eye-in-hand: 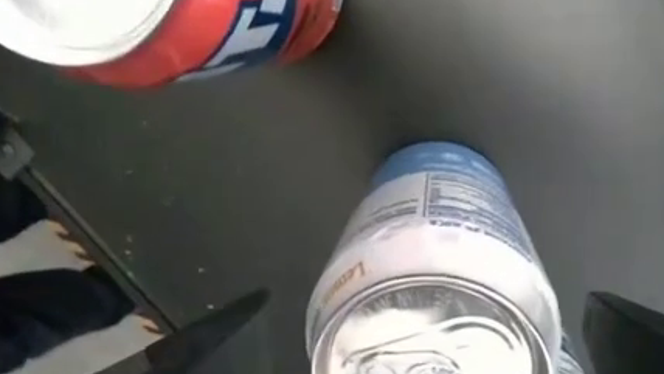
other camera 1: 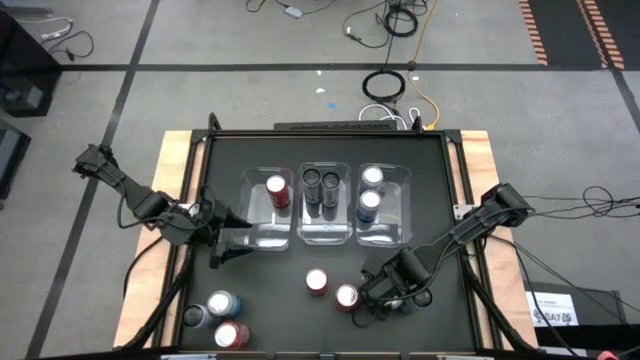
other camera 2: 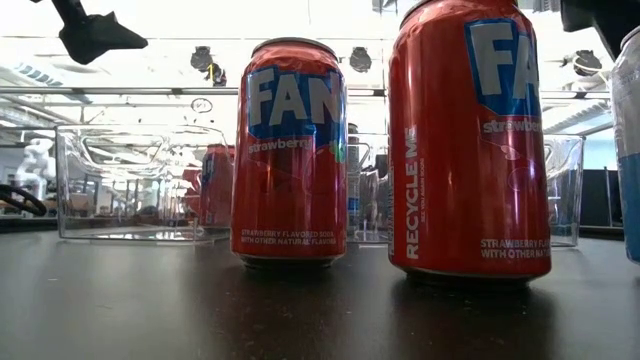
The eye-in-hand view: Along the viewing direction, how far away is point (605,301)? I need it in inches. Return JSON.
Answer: {"estimate_in": 3.6}
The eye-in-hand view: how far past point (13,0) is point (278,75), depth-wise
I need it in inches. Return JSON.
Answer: {"estimate_in": 4.6}
